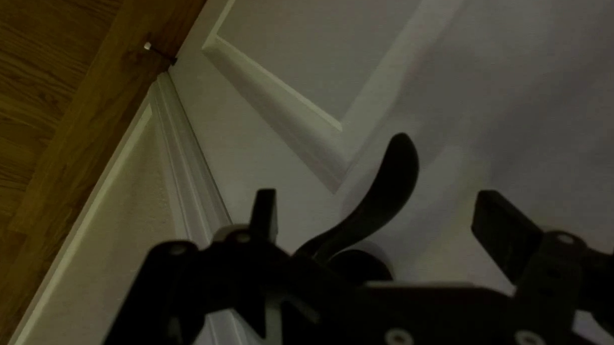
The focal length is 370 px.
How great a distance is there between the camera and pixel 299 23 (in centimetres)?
46.2

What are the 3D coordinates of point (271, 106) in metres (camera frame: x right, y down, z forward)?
(-0.042, -0.077, 0.430)

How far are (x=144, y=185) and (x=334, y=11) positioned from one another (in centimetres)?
48.7

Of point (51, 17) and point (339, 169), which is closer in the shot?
point (339, 169)

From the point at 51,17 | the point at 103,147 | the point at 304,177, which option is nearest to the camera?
the point at 304,177

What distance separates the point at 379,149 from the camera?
10.60 inches

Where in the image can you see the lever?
(382,197)

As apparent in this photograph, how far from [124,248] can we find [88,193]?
0.522 meters

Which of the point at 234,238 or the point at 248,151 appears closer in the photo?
the point at 234,238

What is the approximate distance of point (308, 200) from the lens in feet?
1.008

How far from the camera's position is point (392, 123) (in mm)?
268

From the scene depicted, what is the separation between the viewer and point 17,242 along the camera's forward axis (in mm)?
1030

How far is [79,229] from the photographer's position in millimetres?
972

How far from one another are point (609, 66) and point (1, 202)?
124.2 cm

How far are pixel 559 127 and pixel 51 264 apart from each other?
130.1 cm

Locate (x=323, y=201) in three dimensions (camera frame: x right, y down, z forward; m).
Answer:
(0.013, 0.023, 0.293)

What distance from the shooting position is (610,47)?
0.589ft

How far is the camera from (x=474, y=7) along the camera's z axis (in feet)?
0.829
